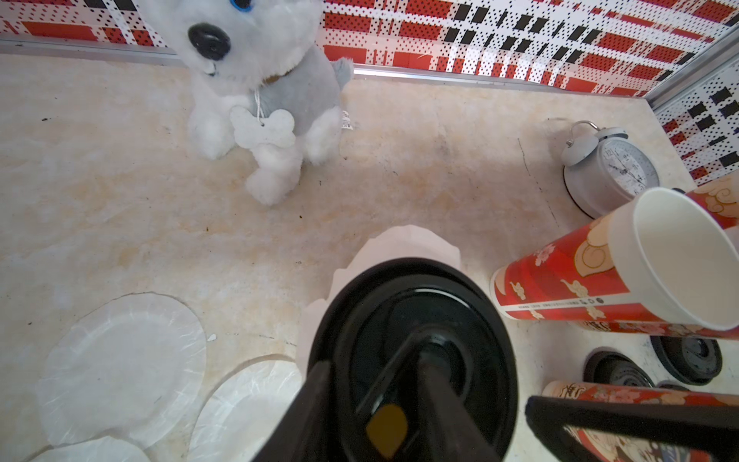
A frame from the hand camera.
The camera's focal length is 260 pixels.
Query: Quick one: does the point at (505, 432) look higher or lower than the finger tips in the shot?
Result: lower
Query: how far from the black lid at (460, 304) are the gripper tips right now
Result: about 4.2cm
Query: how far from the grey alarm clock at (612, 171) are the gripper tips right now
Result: about 44.8cm
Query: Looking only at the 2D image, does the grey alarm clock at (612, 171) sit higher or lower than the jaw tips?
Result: higher
